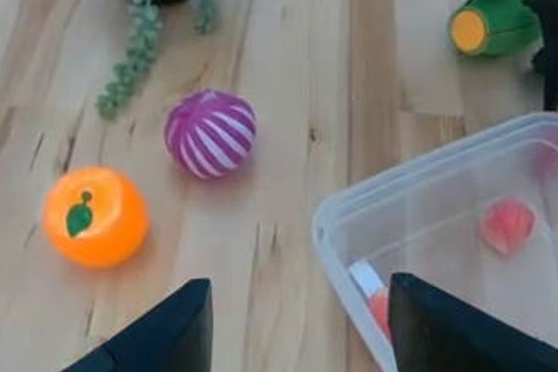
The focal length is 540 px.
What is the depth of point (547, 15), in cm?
31.8
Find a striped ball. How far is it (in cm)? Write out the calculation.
Pixel: (212, 124)
Edges: (179, 164), (243, 101)
Size in the image = √((243 − 179)² + (164 − 101)²) = 90 px
True size ≈ 5.2 cm
Distance from the camera = focal length × true size / size in the image = 540 × 5.2 / 90 = 31.2 cm
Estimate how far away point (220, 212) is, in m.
0.324
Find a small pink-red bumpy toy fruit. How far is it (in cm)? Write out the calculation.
Pixel: (507, 222)
Edges: (488, 243), (526, 206)
Size in the image = √((526 − 488)² + (243 − 206)²) = 53 px
True size ≈ 3.0 cm
Distance from the camera = focal length × true size / size in the image = 540 × 3.0 / 53 = 30.6 cm
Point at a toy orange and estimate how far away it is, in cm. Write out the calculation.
Pixel: (94, 207)
Edges: (59, 180), (130, 252)
Size in the image = √((130 − 59)² + (252 − 180)²) = 101 px
True size ≈ 5.2 cm
Distance from the camera = focal length × true size / size in the image = 540 × 5.2 / 101 = 27.8 cm
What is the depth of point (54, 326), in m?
0.286
